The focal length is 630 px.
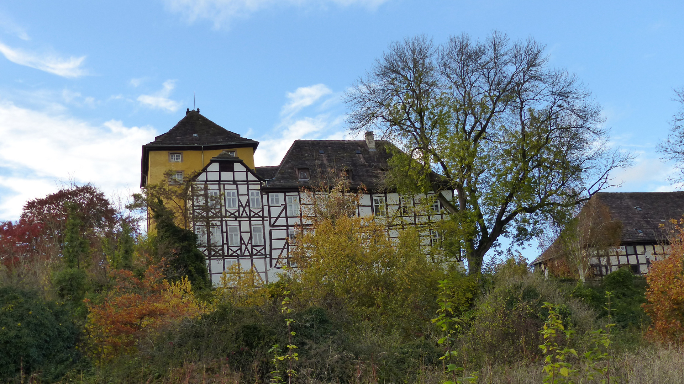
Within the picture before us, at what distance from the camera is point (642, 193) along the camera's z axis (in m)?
40.2

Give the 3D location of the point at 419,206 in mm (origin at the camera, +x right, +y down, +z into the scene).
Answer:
(4024, 764, 32594)

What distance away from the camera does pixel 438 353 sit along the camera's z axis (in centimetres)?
1355

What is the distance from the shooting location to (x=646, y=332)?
59.6 ft

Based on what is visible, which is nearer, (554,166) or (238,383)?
(238,383)

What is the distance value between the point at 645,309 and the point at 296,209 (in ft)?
65.9

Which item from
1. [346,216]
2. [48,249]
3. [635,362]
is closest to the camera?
[635,362]

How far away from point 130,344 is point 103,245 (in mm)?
14907

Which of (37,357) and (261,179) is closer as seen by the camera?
(37,357)

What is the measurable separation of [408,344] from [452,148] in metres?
15.5

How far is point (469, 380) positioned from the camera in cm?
707

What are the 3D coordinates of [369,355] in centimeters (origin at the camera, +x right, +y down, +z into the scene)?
(56, 326, 1255)

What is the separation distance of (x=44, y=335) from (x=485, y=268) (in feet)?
65.1

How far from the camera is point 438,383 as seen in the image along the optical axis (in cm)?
1009

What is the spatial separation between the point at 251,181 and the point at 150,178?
750 cm

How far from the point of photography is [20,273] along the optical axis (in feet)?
70.2

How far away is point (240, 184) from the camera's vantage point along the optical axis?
34.2 meters

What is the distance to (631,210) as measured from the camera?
127 ft

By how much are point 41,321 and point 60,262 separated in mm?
15333

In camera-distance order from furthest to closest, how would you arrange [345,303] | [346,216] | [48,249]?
[48,249], [346,216], [345,303]

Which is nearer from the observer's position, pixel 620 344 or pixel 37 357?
pixel 37 357

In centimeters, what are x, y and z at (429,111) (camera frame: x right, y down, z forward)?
(409, -379, 2958)

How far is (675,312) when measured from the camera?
54.4 feet
